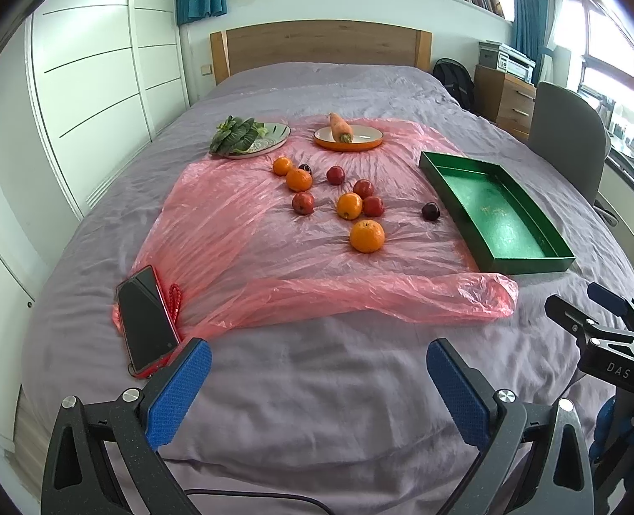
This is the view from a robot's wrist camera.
What is the distance between the camera and the phone at pixel <146, 318>?
Options: 10.2 in | 7.1 in
-> 10.2 in
does the point at <307, 291> sit further than 24 in away from the lens
Options: Yes | No
-> No
Identify the one closer to the camera: the point at <295, 231> or the point at <333, 56>.
Options: the point at <333, 56> | the point at <295, 231>
-> the point at <295, 231>
